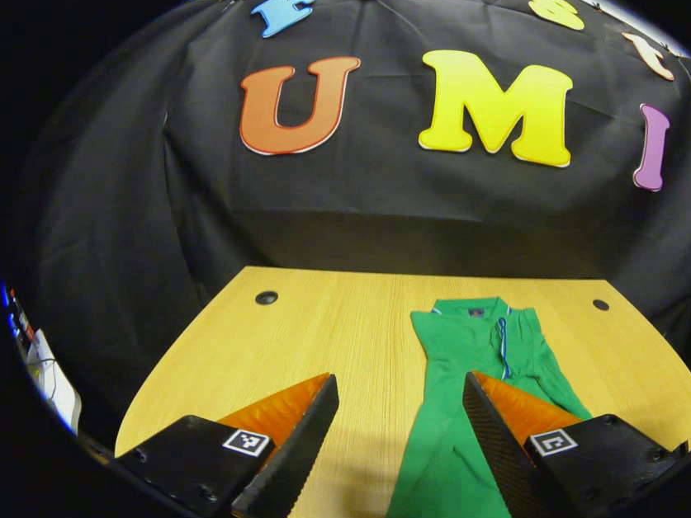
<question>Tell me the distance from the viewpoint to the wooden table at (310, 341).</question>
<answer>It's 42.5 centimetres away.</answer>
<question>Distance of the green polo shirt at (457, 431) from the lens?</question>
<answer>Maybe 22.6 centimetres.</answer>
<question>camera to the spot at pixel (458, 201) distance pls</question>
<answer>Roughly 52.7 centimetres.</answer>
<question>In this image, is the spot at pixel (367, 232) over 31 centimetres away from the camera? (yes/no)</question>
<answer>yes</answer>
